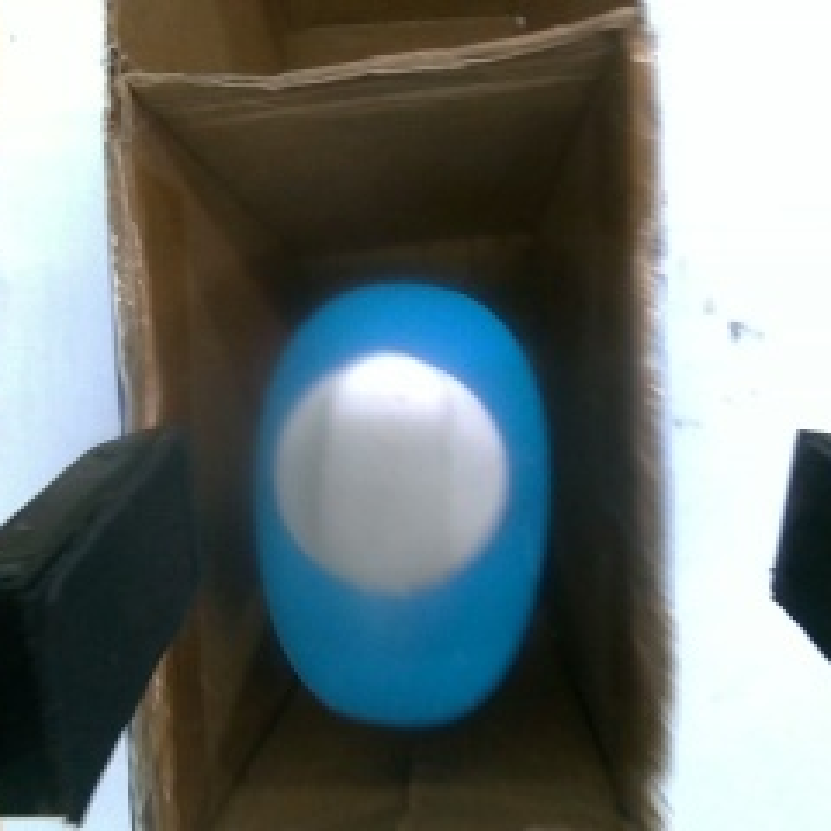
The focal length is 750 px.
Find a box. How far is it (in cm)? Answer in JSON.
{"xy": [361, 140], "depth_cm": 17.0}
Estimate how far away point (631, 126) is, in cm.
13.5
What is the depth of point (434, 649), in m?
0.119
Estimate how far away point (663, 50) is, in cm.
29.5
